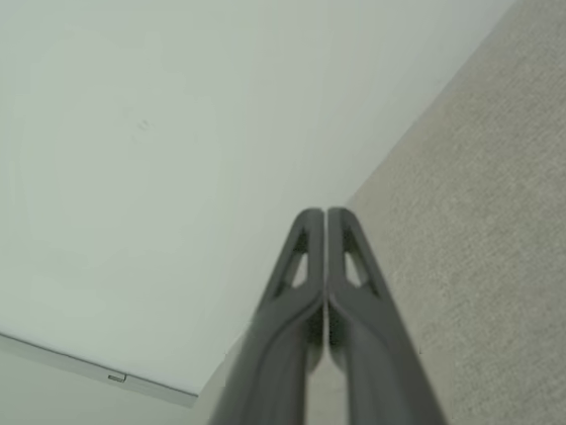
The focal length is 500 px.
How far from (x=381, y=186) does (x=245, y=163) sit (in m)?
0.330

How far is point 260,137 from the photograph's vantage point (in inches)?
27.92

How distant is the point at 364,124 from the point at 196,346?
0.615 metres

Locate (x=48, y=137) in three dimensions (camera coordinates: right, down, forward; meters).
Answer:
(-0.350, -0.114, 0.757)

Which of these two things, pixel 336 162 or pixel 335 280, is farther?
pixel 336 162

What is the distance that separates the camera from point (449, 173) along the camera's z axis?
338 mm

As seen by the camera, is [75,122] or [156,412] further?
[156,412]

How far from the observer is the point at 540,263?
22.8cm

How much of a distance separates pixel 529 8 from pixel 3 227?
87.5cm

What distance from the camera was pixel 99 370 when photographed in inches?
45.01

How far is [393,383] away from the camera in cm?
6.5

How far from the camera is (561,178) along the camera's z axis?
0.237 meters

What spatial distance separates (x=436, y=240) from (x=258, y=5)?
1.345ft

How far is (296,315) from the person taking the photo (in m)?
0.077

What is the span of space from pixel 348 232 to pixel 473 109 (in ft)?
0.971

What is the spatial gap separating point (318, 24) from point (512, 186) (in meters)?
0.406

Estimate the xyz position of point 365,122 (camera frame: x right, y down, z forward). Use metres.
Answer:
(0.114, -0.125, 0.675)

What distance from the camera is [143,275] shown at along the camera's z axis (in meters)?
0.923

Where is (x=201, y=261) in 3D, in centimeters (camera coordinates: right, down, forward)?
(-14.2, 8.4, 88.1)

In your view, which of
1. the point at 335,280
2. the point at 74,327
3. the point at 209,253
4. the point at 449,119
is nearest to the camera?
the point at 335,280

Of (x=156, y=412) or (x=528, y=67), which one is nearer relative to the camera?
(x=528, y=67)

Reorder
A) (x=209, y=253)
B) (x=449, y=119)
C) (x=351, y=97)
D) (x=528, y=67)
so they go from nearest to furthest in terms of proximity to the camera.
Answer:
(x=528, y=67) < (x=449, y=119) < (x=351, y=97) < (x=209, y=253)

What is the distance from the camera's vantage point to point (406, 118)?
26.11 inches
